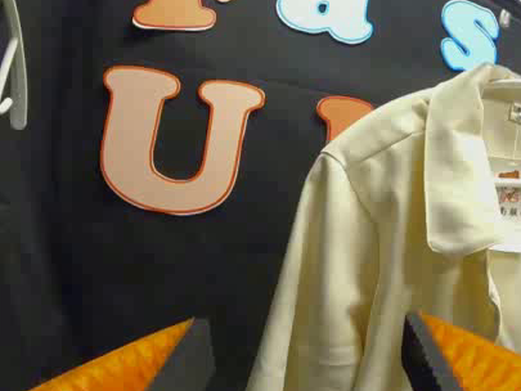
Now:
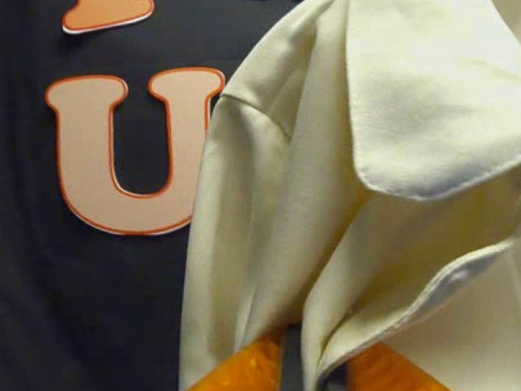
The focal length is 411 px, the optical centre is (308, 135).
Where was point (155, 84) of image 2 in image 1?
[205, 89]
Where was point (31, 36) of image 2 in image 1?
[97, 18]
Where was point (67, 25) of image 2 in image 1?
[137, 18]
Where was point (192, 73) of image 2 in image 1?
[239, 88]
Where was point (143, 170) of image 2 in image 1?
[178, 159]
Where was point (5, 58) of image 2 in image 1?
[67, 33]
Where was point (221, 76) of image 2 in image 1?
[262, 95]
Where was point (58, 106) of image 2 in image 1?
[114, 88]
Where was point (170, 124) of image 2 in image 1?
[211, 125]
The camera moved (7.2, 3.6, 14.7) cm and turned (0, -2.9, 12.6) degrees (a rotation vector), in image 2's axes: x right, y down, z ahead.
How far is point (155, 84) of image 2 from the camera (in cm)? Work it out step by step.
In image 1: (205, 89)
Lens distortion: too large to triangulate
Estimated depth ≈ 63.1 cm
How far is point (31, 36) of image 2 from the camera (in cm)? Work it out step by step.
In image 1: (97, 18)
Lens distortion: too large to triangulate
Estimated depth ≈ 64.2 cm
